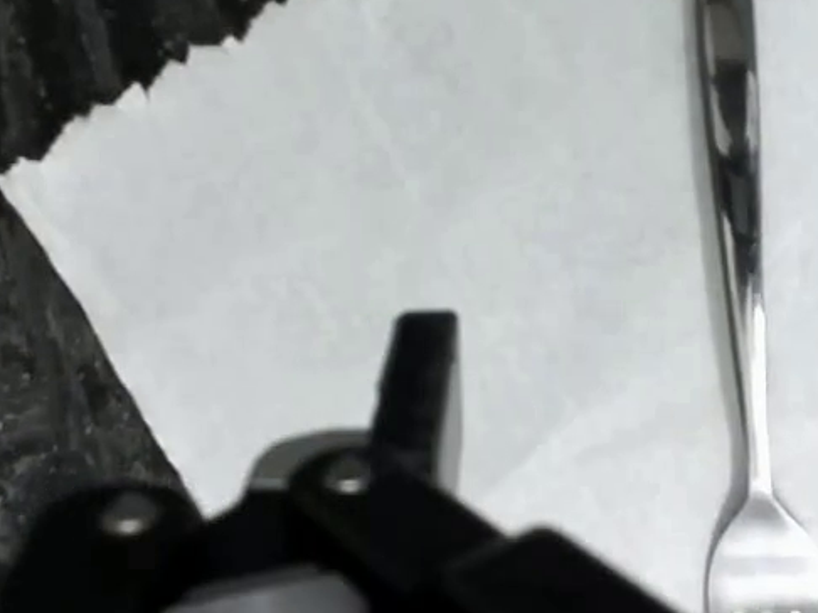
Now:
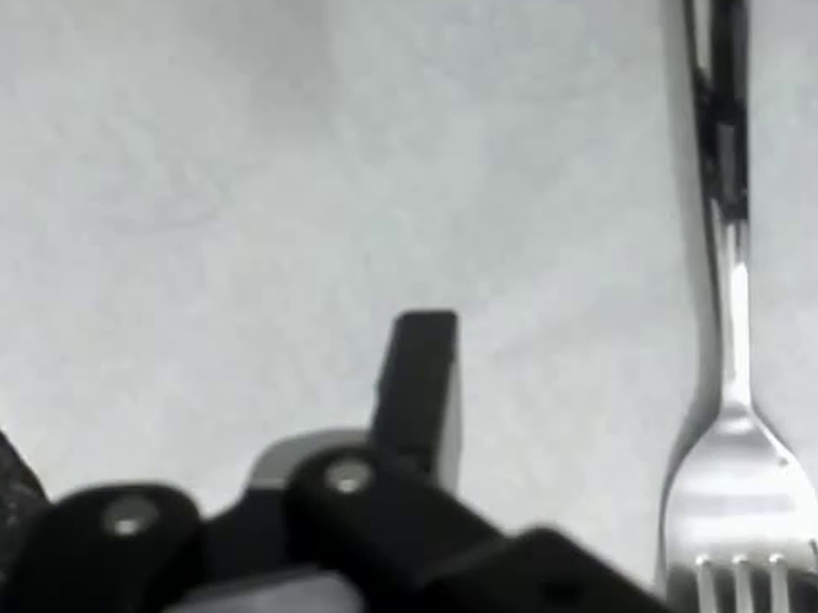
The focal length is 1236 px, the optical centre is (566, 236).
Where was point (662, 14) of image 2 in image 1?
[699, 205]
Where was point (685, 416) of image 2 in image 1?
[722, 503]
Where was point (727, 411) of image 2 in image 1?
[754, 499]
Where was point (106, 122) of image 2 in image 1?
[297, 286]
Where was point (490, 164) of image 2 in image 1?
[575, 313]
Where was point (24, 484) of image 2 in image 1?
hidden
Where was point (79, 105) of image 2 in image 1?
[278, 274]
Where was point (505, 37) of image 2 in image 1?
[586, 223]
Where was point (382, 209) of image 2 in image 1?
[496, 348]
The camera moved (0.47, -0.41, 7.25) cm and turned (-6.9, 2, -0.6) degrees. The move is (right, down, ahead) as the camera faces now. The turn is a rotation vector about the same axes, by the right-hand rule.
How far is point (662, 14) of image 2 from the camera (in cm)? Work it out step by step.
Same point in image 1: (699, 205)
Lens distortion: small
Without the rotation = (699, 205) rotated by (6.9, -2, 0.6) degrees = (658, 56)
Shift in y = 56 − 14 = 42 px
Pixels from centre = 56 − 236 = -180 px
Depth = (focal length × move down − pixels from centre × move ahead) / shift = (1236 × (-0.41) − (-180) × 7.25) / 42 = (-506.76 − (-1305)) / 42 = 798.24 / 42 = 19.0 cm
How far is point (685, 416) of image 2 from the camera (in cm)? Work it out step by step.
Same point in image 1: (722, 503)
Lens distortion: small
Without the rotation = (722, 503) rotated by (6.9, -2, 0.6) degrees = (674, 351)
Shift in y = 351 − 416 = -65 px
Pixels from centre = 351 − 236 = 115 px
Depth = (focal length × move down − pixels from centre × move ahead) / shift = (1236 × (-0.41) − 115 × 7.25) / (-65) = (-506.76 − 833.75) / (-65) = -1340.51 / (-65) = 20.6 cm
